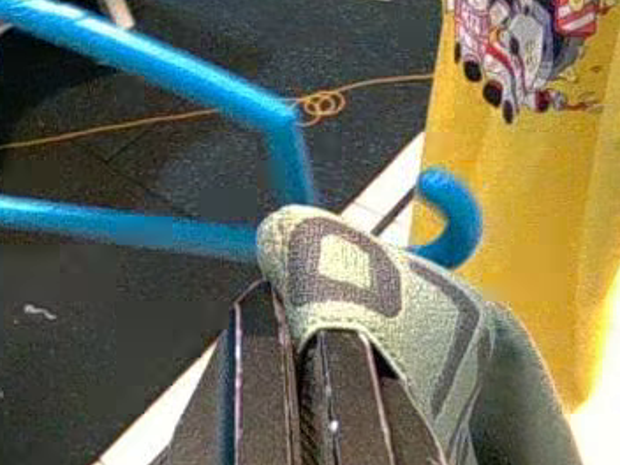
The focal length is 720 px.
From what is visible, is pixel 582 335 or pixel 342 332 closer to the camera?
pixel 342 332

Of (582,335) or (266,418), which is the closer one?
(266,418)

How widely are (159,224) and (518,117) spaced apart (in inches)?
18.27

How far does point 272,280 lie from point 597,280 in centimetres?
47.1

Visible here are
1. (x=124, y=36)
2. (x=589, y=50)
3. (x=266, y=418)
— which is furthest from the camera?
(x=589, y=50)

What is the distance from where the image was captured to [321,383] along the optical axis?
0.09 metres

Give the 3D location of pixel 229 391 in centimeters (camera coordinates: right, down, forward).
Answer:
(-1.0, 1.8, 8.4)

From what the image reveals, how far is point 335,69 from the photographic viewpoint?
1.40 meters

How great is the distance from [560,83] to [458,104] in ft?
0.46

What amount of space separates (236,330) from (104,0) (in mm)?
1625

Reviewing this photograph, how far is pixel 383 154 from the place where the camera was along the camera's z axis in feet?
4.02

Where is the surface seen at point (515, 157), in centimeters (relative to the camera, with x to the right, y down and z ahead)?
(16.4, -6.1, 59.7)

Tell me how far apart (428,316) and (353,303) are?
16mm

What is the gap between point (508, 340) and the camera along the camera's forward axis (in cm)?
13.6

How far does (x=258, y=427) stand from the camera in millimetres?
79

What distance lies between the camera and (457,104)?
0.66 meters

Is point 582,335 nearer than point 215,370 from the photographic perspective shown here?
No

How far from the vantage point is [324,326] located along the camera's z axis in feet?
0.30

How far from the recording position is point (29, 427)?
39.34 inches

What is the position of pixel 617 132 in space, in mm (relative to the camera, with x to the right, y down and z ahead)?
(182, -60, 443)

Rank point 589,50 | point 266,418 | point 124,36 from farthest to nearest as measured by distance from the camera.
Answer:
point 589,50 > point 124,36 > point 266,418

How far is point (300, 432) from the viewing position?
8.2 cm
